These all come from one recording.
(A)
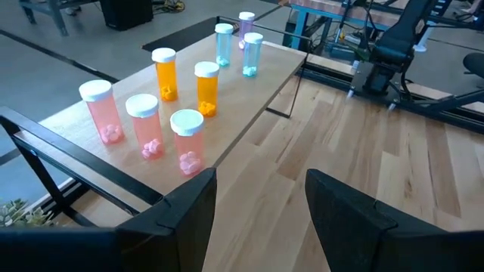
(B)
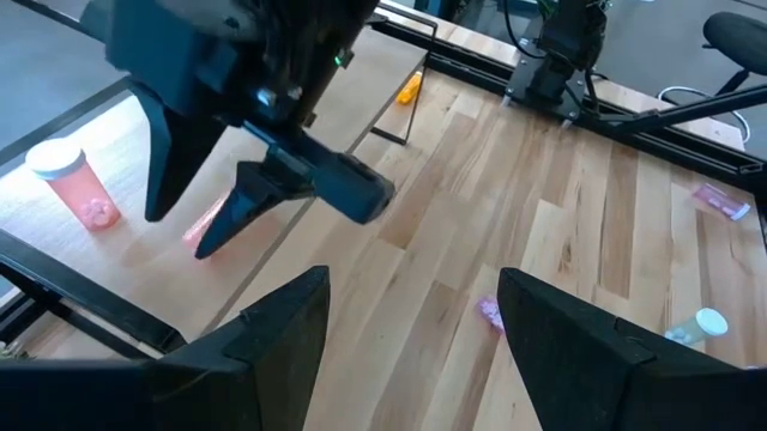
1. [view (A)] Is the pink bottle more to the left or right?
left
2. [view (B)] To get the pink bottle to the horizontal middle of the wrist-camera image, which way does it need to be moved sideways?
right
